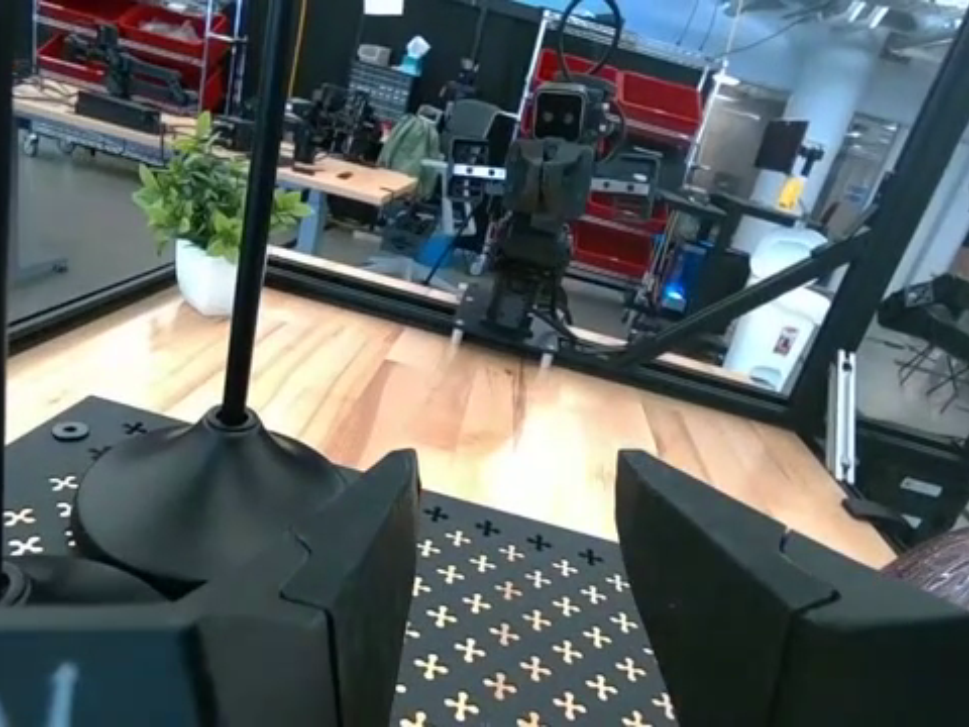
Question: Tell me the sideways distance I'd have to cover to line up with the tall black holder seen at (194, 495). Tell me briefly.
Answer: Maybe 7.2 cm to the left.

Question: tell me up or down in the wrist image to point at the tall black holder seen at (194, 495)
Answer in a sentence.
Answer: Head down to aim at the tall black holder seen at (194, 495).

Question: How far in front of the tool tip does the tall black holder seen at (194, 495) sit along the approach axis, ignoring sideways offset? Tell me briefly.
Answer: That'd be 3.6 cm.

